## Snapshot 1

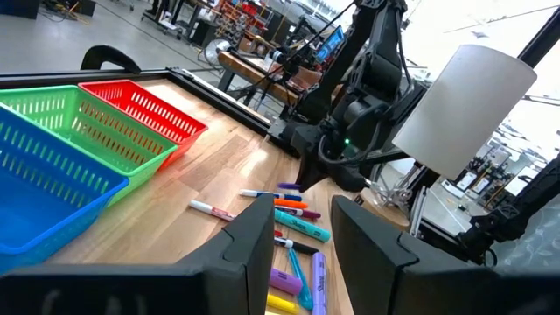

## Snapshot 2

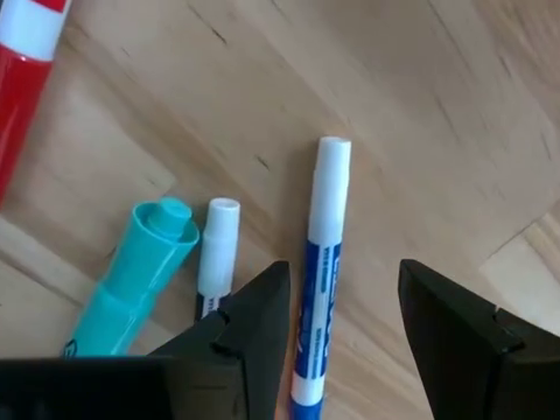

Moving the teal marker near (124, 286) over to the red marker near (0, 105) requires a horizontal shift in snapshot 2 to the left.
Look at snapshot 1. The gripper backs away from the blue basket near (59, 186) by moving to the right.
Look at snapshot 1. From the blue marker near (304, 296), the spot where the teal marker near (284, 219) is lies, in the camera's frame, 2.1 centimetres left, 6.6 centimetres up and 11.8 centimetres forward.
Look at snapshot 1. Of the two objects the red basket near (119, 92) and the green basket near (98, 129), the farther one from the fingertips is the red basket.
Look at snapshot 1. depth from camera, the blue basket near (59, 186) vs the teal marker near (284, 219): closer
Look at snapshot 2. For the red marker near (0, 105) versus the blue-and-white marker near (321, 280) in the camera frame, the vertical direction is up.
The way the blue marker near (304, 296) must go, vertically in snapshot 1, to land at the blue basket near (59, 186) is up.
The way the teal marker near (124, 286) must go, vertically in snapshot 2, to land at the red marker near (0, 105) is up.
